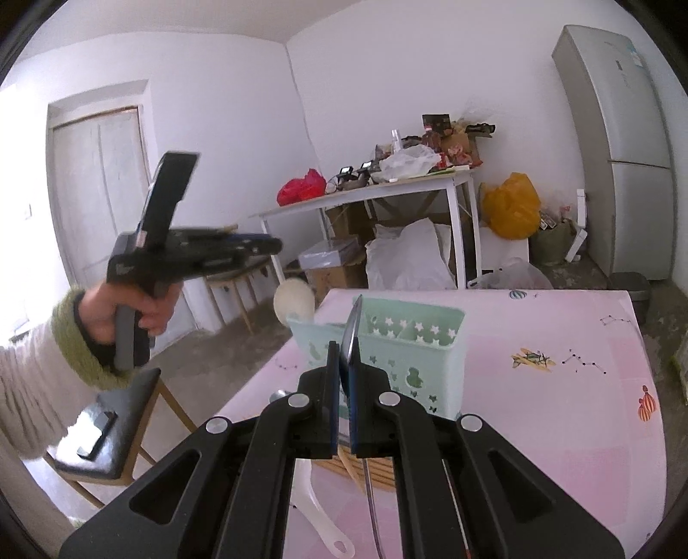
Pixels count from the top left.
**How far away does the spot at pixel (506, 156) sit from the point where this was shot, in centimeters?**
152.6 cm.

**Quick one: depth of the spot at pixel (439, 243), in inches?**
It's about 59.5 in away.

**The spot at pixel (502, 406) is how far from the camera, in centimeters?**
24.4 cm from the camera.

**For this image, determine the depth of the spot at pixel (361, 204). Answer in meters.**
The camera is 2.201 m from the spot at pixel (361, 204).

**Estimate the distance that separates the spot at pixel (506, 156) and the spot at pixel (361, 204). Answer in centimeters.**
Approximately 129.0 cm.

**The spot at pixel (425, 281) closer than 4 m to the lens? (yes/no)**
yes

